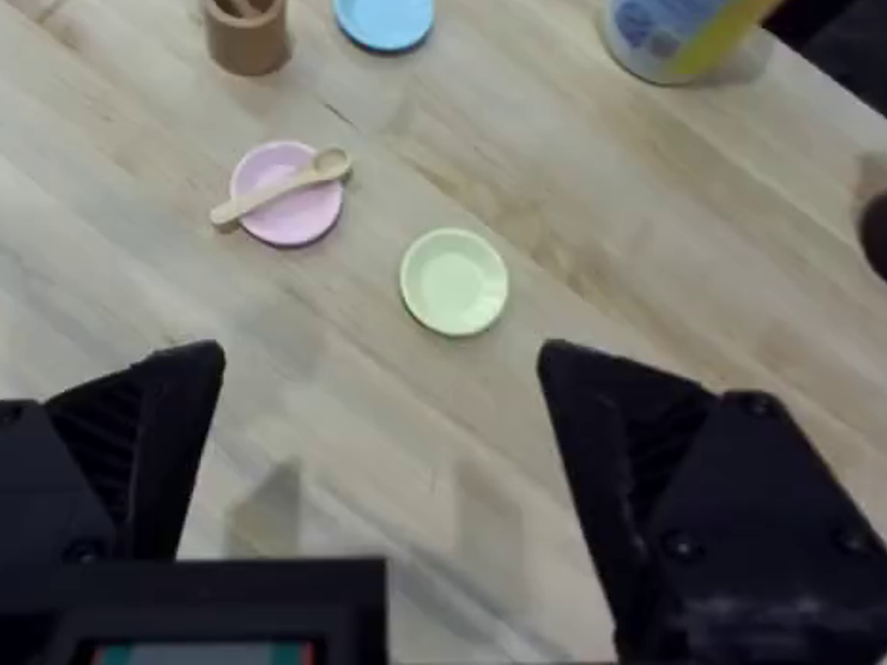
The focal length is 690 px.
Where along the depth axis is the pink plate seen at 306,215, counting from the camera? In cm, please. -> The pink plate seen at 306,215 sits about 49.4 centimeters away.
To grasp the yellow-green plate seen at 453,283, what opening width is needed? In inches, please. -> Somewhere near 3.2 inches.
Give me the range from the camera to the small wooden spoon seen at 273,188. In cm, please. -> About 48.6 centimeters from the camera.
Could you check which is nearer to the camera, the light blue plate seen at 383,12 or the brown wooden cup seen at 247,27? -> That's the brown wooden cup.
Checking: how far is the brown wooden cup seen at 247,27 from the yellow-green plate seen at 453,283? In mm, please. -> I get 226 millimeters.
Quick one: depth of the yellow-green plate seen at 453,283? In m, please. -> Looks like 0.501 meters.
